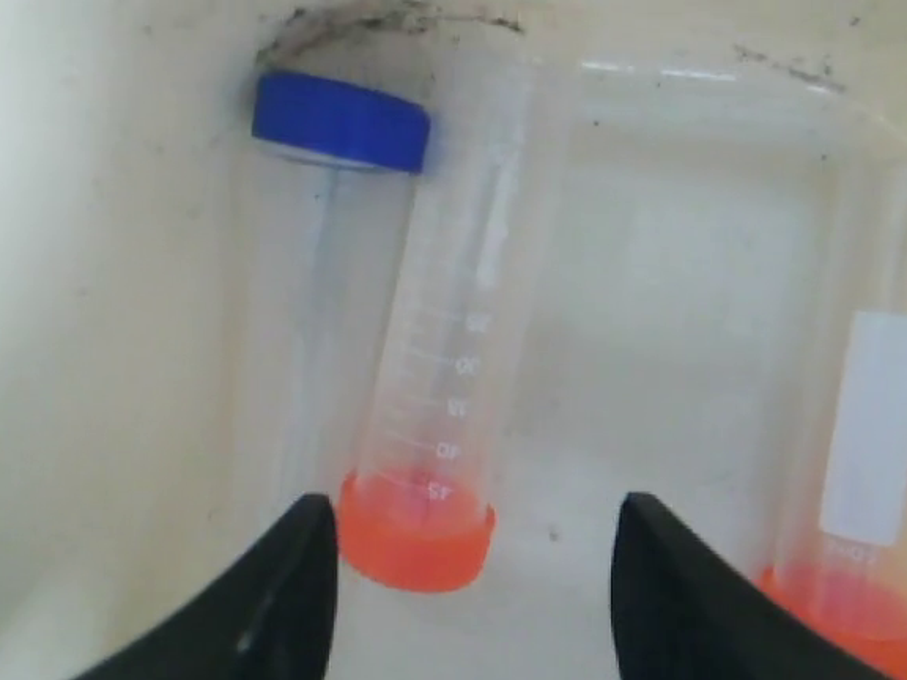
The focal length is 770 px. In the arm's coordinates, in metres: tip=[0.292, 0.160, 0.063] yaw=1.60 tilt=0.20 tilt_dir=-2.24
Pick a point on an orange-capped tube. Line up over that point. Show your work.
Orange-capped tube: at (418, 543)
Spot straight below the gripper: (513, 430)
Gap right in the image ~ -0.016 m
Gap up in the image ~ -0.017 m
Image right, in the arm's axes = (cos(yaw), sin(yaw)) = (cos(1.60), sin(1.60)) = (-0.029, 1.000)
Image up, in the arm's axes = (-sin(yaw), cos(yaw)) = (-1.000, -0.029)
Move = gap right * image right + gap up * image up = -0.016 * (-0.029, 1.000) + (-0.017) * (-1.000, -0.029) = (0.017, -0.016) m
Goal = tip + move = (0.292, 0.160) + (0.017, -0.016) = (0.309, 0.144) m
Length of the move = sqrt(0.017**2 + (-0.016)**2) = 0.023 m
Lined up before the move (within 0.02 m)? 0.023 >= 0.02, so no
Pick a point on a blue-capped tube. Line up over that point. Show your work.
Blue-capped tube: at (342, 123)
Spot straight below the gripper: (513, 430)
Gap right in the image ~ -0.030 m
Gap up in the image ~ 0.065 m
Image right, in the arm's axes = (cos(yaw), sin(yaw)) = (cos(1.60), sin(1.60)) = (-0.029, 1.000)
Image up, in the arm's axes = (-sin(yaw), cos(yaw)) = (-1.000, -0.029)
Move = gap right * image right + gap up * image up = -0.030 * (-0.029, 1.000) + 0.065 * (-1.000, -0.029) = (-0.064, -0.032) m
Goal = tip + move = (0.292, 0.160) + (-0.064, -0.032) = (0.228, 0.128) m
Length of the move = sqrt((-0.064)**2 + (-0.032)**2) = 0.072 m
Lined up before the move (within 0.02 m)? 0.072 >= 0.02, so no
